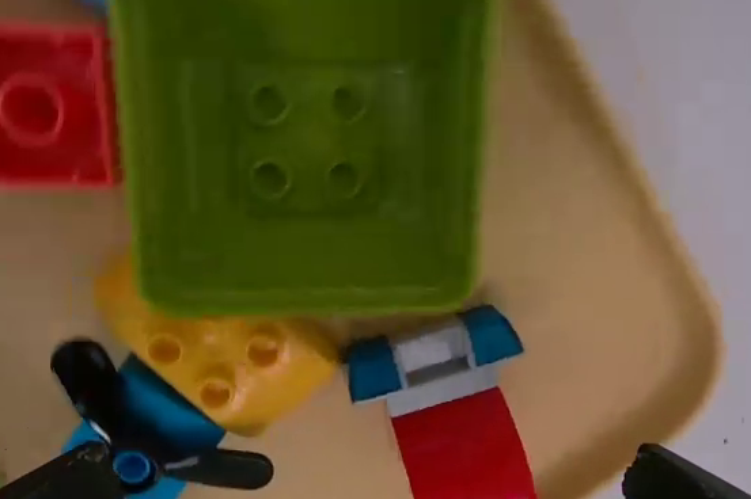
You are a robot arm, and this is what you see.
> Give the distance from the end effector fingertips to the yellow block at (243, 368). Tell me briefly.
Approximately 5.1 centimeters.
